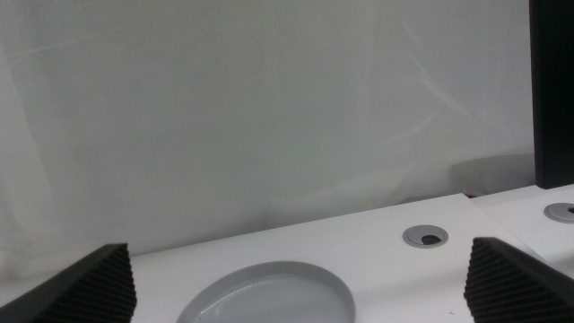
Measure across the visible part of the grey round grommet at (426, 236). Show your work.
Actual size ≈ 5.6 cm
Endpoints: (403, 236), (447, 236)
Size in pixels = 447 - 403 = 44 px
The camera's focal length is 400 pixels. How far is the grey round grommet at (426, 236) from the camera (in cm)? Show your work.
Distance from the camera = focal length · actual size / size in pixels = 400 · 5.6 / 44 = 50.9 cm
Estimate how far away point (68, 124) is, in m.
0.549
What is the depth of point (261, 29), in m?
0.548
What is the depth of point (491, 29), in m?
0.610
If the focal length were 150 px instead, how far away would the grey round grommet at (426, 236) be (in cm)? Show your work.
Distance from the camera = focal length · actual size / size in pixels = 150 · 5.6 / 44 = 19.1 cm
